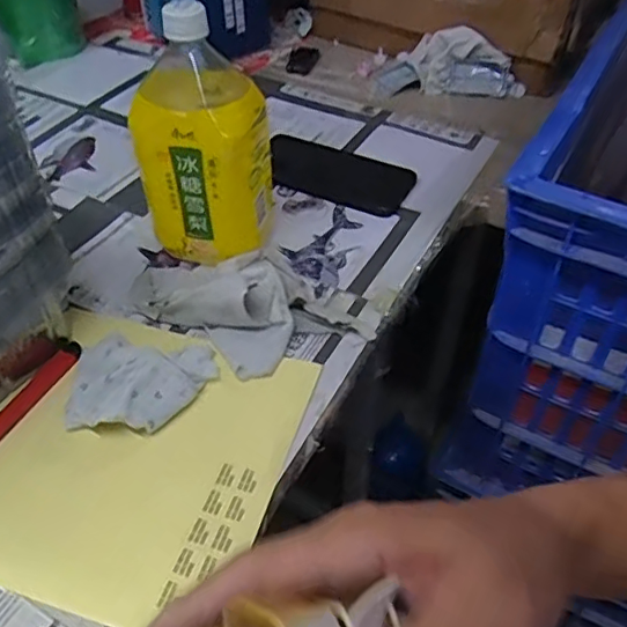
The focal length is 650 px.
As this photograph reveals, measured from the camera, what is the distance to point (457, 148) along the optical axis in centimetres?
70.1

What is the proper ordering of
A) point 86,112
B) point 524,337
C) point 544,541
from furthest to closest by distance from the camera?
point 86,112 > point 524,337 > point 544,541

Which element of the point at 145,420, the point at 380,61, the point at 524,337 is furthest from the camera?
the point at 380,61

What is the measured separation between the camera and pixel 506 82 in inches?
30.22

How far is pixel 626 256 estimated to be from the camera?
48.0 cm

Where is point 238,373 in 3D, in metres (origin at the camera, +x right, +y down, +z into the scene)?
(-0.054, 0.043, 0.470)

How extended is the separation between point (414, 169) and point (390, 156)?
0.03 metres

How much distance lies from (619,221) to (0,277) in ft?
1.37

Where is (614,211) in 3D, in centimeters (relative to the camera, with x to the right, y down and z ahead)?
(21.3, -7.2, 45.7)

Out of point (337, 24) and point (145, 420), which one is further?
point (337, 24)

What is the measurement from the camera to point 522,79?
30.56 inches

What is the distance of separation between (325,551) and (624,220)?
0.35m

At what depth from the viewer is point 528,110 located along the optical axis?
77.7cm

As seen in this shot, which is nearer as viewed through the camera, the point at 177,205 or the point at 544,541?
the point at 544,541

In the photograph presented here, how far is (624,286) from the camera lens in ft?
1.66

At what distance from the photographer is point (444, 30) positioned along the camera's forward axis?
29.95 inches

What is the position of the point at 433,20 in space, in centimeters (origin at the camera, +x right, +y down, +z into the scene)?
(14.4, -35.3, 78.0)

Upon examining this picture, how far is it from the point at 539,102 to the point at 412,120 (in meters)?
0.17

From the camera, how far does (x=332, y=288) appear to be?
540mm

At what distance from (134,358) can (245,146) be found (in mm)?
175

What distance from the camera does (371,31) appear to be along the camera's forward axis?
2.756 ft

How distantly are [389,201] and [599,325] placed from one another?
217 millimetres
